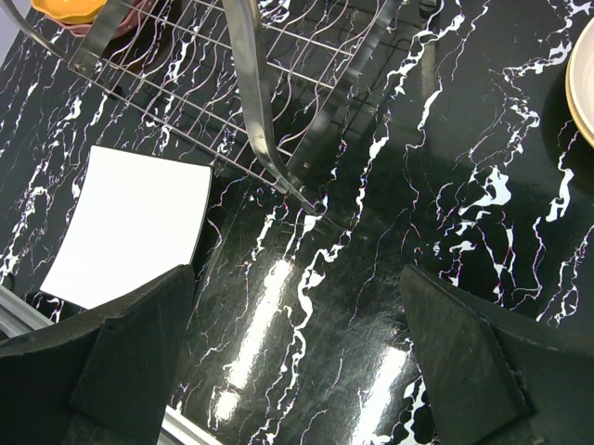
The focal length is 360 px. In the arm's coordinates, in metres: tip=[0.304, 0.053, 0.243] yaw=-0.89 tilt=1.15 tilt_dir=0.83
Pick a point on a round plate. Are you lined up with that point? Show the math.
Round plate: pixel (580, 69)
Spot straight below the gripper: (372, 302)
Error right in the picture ≈ 0.200 m
Error up in the picture ≈ 0.197 m
Picture right, in the arm's axes = (cos(yaw), sin(yaw)) = (cos(-0.89), sin(-0.89)) = (0.629, -0.777)
Picture up, in the arm's axes = (-sin(yaw), cos(yaw)) = (0.777, 0.629)
Move = error right × picture right + error up × picture up = 0.200 × (0.629, -0.777) + 0.197 × (0.777, 0.629) = (0.279, -0.031) m
New position = tip + move = (0.304, 0.053) + (0.279, -0.031) = (0.583, 0.022) m
Length of the move = √(0.279² + (-0.031)²) = 0.281 m
Lined up (within 0.02 m)? 0.281 ≥ 0.02, so no
